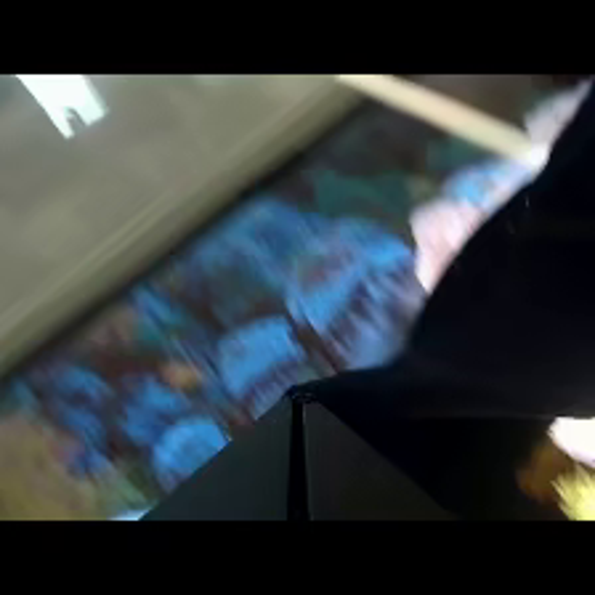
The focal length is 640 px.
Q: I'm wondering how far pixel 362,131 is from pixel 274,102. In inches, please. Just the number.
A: 6.3
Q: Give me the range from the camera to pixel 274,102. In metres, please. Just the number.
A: 0.879
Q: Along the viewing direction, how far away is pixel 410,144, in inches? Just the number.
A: 29.2
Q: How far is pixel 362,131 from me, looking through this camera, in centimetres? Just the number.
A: 78.2
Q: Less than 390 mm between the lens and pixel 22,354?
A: No
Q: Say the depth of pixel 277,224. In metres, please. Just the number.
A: 0.745
